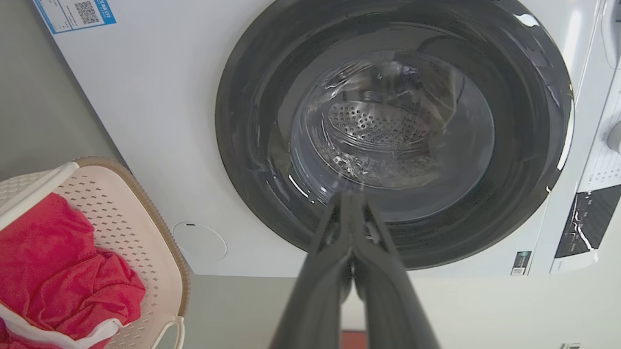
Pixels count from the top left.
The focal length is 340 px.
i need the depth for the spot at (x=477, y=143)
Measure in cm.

50.5

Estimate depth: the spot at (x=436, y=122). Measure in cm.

52.7

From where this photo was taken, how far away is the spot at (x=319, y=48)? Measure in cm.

48.1

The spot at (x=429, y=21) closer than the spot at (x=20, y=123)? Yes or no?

yes

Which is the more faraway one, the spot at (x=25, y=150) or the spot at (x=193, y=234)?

spot at (x=193, y=234)

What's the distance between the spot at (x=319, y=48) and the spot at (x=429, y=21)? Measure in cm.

15.4

